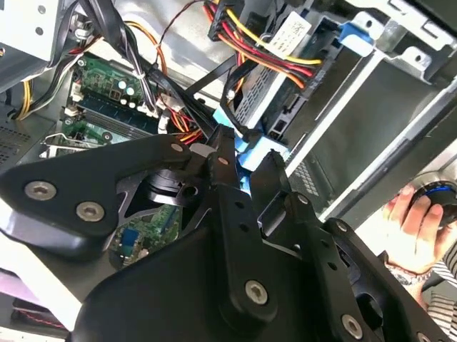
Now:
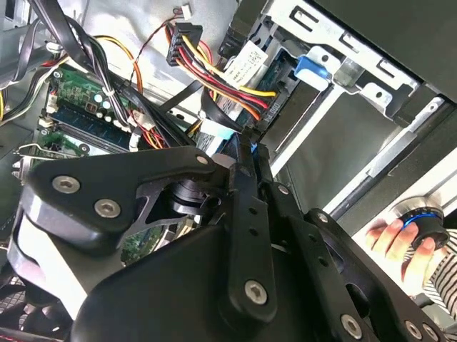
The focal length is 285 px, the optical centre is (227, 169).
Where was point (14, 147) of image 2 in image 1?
[41, 138]
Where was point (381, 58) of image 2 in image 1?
[426, 20]
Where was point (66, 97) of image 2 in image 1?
[90, 85]
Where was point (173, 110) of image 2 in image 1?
[195, 94]
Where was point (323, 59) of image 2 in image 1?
[367, 25]
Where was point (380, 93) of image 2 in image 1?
[419, 57]
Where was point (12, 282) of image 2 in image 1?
hidden
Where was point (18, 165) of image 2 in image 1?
[44, 155]
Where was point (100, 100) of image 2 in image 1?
[124, 86]
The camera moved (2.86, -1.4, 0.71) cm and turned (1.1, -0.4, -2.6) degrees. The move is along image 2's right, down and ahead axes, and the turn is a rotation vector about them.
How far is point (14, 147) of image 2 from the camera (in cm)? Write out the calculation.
Match in image 1: (41, 138)
Lens distortion: small
Without the rotation = (41, 138) rotated by (-1.1, 0.4, 2.6) degrees = (46, 135)
Disparity in x = 46 - 14 = 32 px
Pixels from centre = 46 - 227 = -181 px
Depth = (focal length * move right - pixels from centre * move ahead) / disparity = (285 * 2.86 - (-181) * 0.71) / 32 = (815.1 - (-128.51)) / 32 = 943.61 / 32 = 29.5 cm
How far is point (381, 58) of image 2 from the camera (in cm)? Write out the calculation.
Match in image 1: (426, 20)
Lens distortion: small
Without the rotation = (426, 20) rotated by (-1.1, 0.4, 2.6) degrees = (433, 35)
Disparity in x = 433 - 381 = 52 px
Pixels from centre = 433 - 227 = 206 px
Depth = (focal length * move right - pixels from centre * move ahead) / disparity = (285 * 2.86 - 206 * 0.71) / 52 = (815.1 - 146.26) / 52 = 668.84 / 52 = 12.9 cm
